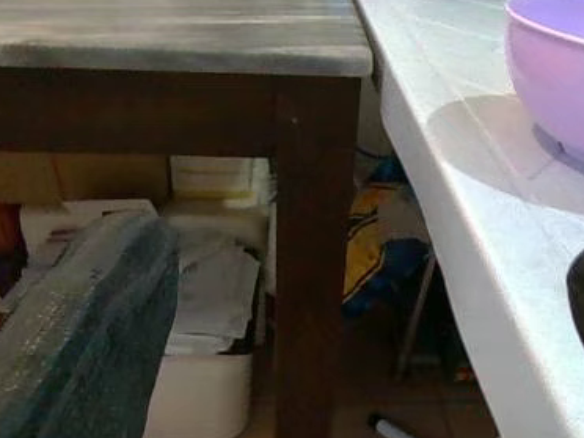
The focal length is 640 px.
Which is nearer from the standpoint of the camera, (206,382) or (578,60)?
(578,60)

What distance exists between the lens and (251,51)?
421 mm

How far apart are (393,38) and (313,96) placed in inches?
3.28

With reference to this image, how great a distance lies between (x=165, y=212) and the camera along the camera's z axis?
101.9 cm

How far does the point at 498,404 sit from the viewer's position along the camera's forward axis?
0.199 metres

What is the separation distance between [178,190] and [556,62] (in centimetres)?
85.3

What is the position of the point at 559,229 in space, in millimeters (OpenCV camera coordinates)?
(103, 4, 239)

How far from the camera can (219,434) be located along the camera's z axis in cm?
99.2

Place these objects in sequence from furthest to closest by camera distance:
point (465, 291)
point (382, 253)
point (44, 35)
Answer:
1. point (382, 253)
2. point (44, 35)
3. point (465, 291)

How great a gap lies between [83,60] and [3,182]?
0.660m

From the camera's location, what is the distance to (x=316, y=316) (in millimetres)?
586

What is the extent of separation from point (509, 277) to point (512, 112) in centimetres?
16.0

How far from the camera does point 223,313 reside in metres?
0.880

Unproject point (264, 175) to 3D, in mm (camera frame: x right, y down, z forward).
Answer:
(-45, -74, 1084)

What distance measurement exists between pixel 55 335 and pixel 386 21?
0.490m

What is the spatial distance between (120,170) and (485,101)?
2.459 ft

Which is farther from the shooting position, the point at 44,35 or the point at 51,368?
the point at 44,35

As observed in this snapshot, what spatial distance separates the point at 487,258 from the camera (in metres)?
0.228

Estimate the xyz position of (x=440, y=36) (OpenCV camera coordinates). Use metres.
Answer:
(0.114, -0.139, 0.480)

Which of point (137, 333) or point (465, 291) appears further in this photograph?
point (465, 291)

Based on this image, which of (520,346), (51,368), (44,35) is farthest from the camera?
(44,35)

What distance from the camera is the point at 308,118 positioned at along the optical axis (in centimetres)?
45.8

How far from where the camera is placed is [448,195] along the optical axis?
0.897 feet
